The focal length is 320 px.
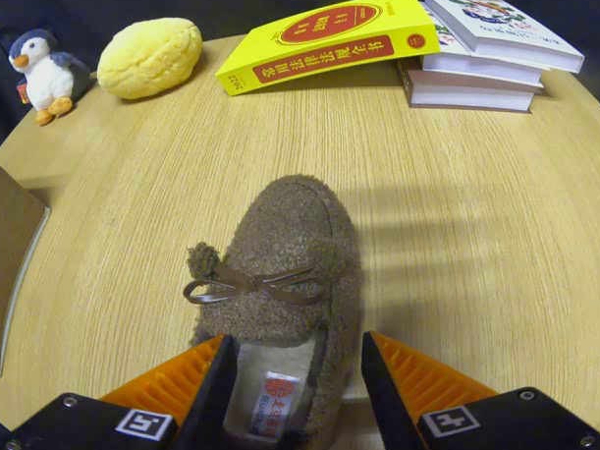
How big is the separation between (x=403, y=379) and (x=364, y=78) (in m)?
0.38

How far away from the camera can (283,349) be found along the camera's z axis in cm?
14.0

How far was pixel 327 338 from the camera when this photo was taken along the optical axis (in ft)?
0.46

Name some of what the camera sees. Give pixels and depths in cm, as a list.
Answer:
- yellow book (330,40): 28.7 cm
- brown fuzzy shoe (282,256): 16.1 cm
- wooden table (497,237): 22.2 cm
- penguin plush (48,76): 40.0 cm
- yellow bun-shaped toy (150,56): 34.8 cm

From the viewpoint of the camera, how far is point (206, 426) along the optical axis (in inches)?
3.34

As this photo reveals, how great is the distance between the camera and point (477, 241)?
0.22 m

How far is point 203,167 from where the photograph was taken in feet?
1.03

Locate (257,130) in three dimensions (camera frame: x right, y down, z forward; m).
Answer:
(-0.046, -0.116, 0.331)

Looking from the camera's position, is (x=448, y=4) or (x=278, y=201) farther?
(x=448, y=4)

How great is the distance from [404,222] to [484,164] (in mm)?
110

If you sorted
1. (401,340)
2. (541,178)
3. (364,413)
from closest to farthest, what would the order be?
(364,413), (401,340), (541,178)

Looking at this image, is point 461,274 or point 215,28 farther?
point 215,28

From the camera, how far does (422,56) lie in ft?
0.95

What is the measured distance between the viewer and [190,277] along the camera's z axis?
0.25 meters

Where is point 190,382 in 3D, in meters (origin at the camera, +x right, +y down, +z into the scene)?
(-0.041, 0.069, 0.104)

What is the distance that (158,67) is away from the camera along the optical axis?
1.192ft

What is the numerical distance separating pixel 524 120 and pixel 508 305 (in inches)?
9.78

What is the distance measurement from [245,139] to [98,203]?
0.619 ft
